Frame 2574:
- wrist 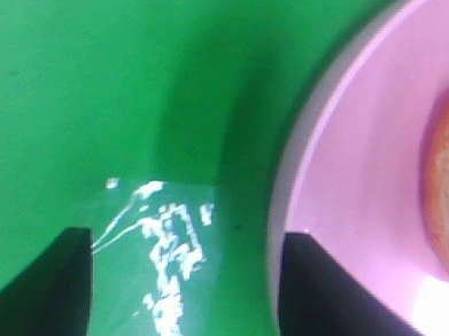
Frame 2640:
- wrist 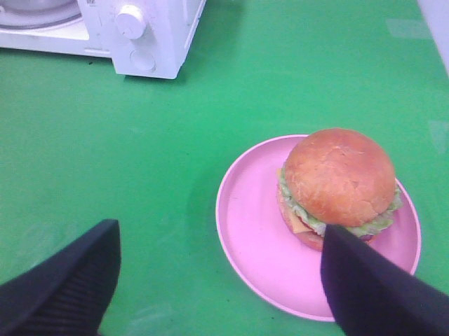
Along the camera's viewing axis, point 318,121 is 46.4cm out.
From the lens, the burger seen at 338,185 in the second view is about 28.6cm away.
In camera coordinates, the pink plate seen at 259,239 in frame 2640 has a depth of 34.8cm.
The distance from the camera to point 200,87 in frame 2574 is 19.0cm.
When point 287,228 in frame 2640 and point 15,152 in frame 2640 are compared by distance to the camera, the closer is point 287,228 in frame 2640.
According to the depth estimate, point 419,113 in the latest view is 46.7cm from the camera.
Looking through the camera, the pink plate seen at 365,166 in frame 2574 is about 19.9cm away.
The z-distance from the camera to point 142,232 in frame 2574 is 19.3cm.
